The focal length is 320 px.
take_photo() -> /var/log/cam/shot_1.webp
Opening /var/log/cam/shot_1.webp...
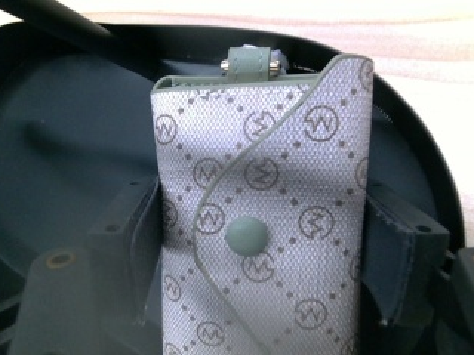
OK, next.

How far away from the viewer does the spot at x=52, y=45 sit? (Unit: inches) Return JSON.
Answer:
{"value_in": 7.6}
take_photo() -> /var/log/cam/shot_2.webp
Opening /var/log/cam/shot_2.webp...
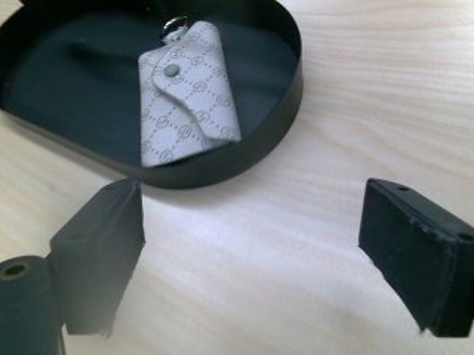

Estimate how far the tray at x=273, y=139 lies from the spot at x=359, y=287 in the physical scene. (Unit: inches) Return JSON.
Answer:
{"value_in": 3.5}
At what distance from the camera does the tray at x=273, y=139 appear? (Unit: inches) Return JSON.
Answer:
{"value_in": 7.5}
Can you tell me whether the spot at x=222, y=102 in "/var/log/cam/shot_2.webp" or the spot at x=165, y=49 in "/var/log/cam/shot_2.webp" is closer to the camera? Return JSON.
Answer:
{"value": "spot at x=222, y=102 in \"/var/log/cam/shot_2.webp\""}
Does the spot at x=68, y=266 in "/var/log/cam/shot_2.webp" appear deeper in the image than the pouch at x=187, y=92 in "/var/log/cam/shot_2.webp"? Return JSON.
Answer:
{"value": false}
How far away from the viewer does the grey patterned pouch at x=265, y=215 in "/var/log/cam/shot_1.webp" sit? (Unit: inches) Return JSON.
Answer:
{"value_in": 3.1}
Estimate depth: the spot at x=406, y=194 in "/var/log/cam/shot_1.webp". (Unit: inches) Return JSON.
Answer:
{"value_in": 4.5}
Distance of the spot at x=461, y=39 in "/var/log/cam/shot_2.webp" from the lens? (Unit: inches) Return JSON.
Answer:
{"value_in": 8.0}
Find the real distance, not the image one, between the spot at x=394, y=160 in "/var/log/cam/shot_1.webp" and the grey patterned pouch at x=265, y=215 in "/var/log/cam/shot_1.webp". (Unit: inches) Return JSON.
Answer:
{"value_in": 2.5}
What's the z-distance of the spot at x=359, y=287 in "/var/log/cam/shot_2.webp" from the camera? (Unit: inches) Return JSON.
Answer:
{"value_in": 6.0}
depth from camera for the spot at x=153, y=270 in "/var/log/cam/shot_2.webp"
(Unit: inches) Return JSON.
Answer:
{"value_in": 7.0}
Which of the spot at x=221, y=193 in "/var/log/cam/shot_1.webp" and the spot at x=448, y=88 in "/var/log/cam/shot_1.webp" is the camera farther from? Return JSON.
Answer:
{"value": "spot at x=448, y=88 in \"/var/log/cam/shot_1.webp\""}
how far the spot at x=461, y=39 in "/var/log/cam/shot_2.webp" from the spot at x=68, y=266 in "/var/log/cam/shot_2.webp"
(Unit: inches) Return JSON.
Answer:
{"value_in": 9.6}
